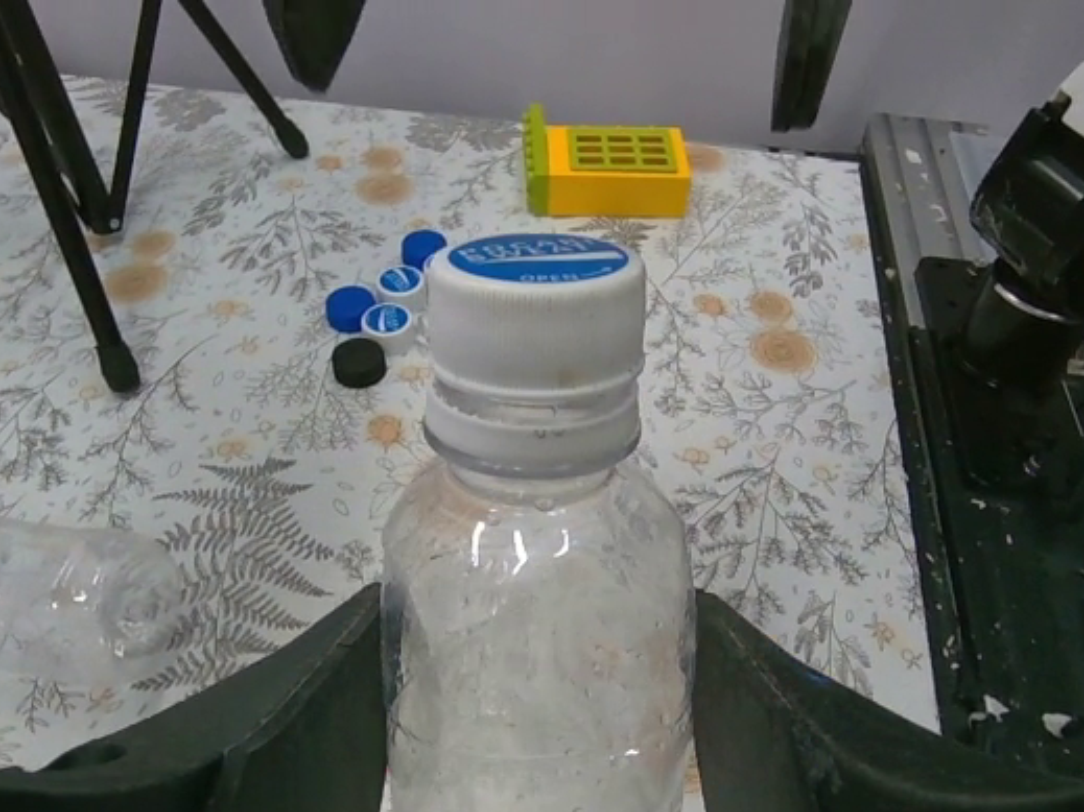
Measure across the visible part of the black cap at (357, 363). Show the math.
Actual size ≈ 2.9 cm
Edge pixels: (333, 363), (385, 363)
Size in pixels = 385 - 333 = 52 px
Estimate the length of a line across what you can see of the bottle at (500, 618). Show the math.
Actual size ≈ 4.9 cm
Edge pixels: (385, 618), (694, 618)
Size in pixels = 694 - 385 = 309 px
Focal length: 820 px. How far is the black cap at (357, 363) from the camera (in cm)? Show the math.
Depth = focal length × actual size / size in pixels = 820 × 2.9 / 52 = 45.7 cm
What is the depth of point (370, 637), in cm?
12.3
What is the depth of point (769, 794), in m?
0.089
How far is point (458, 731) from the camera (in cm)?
12.3
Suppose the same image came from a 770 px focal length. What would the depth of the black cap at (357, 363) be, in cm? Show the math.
Depth = focal length × actual size / size in pixels = 770 × 2.9 / 52 = 42.9 cm
